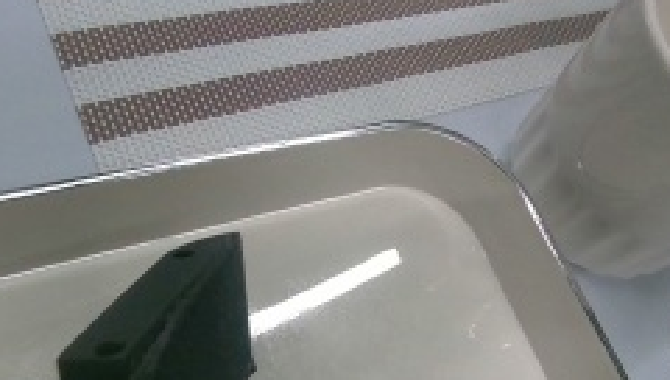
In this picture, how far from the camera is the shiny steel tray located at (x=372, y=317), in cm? 14.5 centimetres
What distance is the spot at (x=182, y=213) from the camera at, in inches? 5.4 inches
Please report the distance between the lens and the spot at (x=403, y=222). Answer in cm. 15.7 centimetres
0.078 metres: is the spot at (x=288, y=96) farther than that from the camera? yes
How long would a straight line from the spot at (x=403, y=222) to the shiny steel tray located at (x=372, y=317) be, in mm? 27 millimetres
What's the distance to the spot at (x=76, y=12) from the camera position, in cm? 17.0 centimetres
